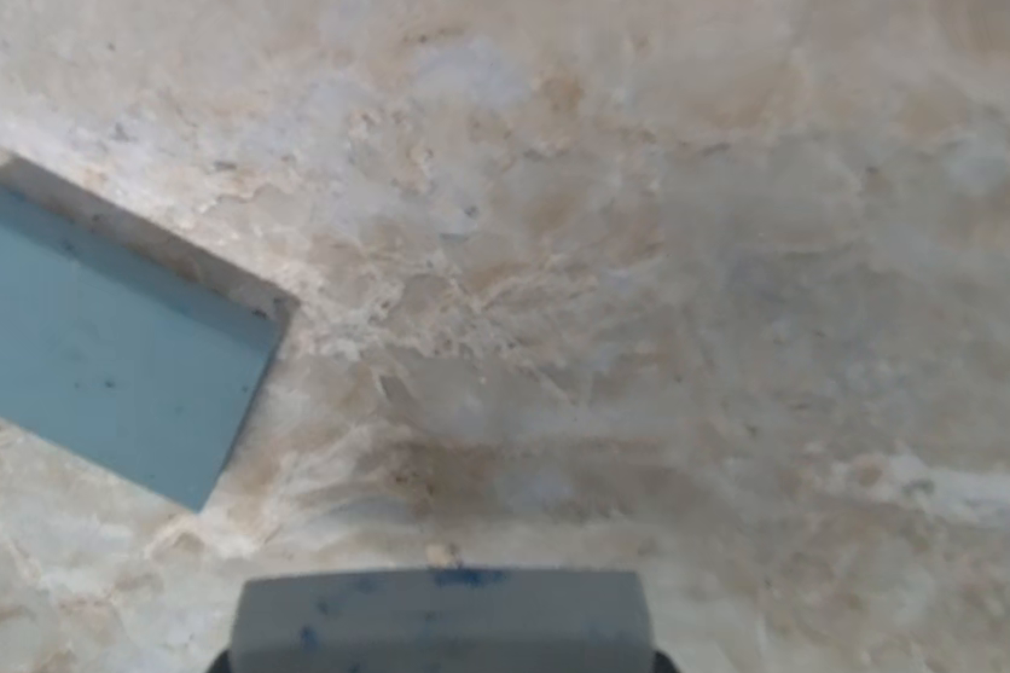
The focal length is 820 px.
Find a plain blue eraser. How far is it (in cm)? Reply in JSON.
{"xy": [90, 337], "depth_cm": 10.1}
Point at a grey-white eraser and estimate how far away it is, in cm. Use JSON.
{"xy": [434, 639], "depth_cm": 8.1}
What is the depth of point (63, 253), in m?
0.10
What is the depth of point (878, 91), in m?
0.10
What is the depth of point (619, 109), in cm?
9.9
